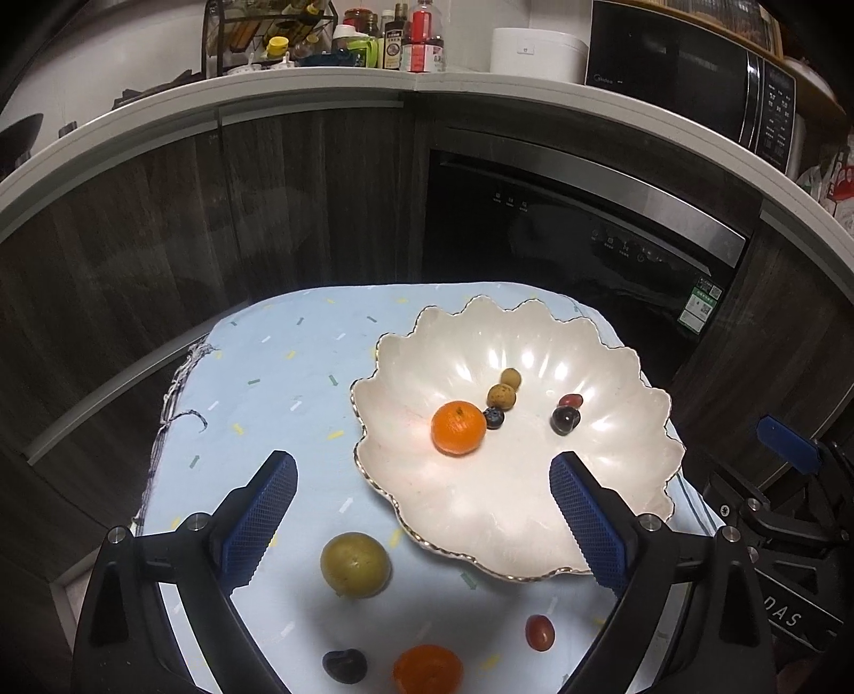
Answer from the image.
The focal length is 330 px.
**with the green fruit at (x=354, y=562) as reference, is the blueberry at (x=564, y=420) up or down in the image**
up

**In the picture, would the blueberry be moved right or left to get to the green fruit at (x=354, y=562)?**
left

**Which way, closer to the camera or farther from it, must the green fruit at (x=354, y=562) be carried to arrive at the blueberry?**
farther

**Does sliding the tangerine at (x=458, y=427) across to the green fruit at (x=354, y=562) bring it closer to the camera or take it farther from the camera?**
closer

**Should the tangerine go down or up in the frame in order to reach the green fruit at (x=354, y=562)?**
down

